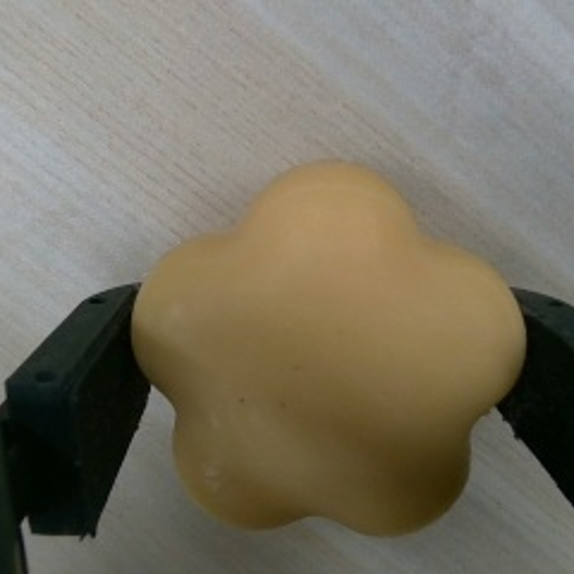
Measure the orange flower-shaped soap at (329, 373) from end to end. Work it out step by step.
True span ≈ 5.4 cm
Edges: (176, 249), (462, 480)
Span in pixels = sqrt((462 - 176)^2 + (480 - 249)^2) = 368 px
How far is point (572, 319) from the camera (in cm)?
8.0
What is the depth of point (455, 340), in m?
0.070
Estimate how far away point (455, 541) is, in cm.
12.3
